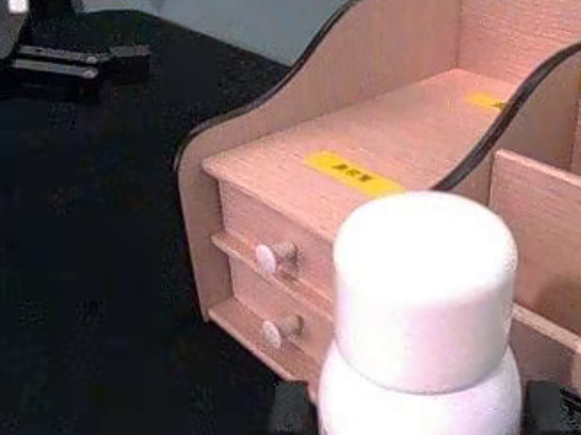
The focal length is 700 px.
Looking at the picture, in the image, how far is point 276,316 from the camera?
1.041ft

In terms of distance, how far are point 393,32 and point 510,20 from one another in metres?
0.063

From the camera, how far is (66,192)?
470 millimetres

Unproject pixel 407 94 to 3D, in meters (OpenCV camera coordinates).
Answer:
(0.062, -0.064, 0.361)

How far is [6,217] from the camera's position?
1.459ft

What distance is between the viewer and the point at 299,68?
32.3 cm

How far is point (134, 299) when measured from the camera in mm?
366

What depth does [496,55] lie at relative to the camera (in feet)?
1.203

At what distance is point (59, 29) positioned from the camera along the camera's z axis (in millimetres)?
800

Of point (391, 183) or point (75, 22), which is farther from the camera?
point (75, 22)

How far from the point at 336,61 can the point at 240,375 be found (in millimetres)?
151

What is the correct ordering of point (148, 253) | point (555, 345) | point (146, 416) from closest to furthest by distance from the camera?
point (555, 345) < point (146, 416) < point (148, 253)

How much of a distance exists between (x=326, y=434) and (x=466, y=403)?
3.1 centimetres

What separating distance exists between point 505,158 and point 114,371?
0.192 m

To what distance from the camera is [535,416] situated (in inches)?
5.64

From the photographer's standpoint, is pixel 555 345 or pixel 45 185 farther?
pixel 45 185

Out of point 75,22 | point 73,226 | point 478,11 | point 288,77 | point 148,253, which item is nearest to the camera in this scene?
point 288,77

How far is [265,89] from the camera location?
2.018 ft

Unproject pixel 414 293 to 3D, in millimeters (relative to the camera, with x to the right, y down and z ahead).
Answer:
(21, 13, 114)

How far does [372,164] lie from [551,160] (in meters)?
0.075

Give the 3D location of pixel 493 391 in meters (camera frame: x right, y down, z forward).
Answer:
(0.038, 0.033, 0.129)

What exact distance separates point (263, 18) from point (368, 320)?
0.597 meters

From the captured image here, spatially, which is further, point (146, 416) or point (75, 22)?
point (75, 22)
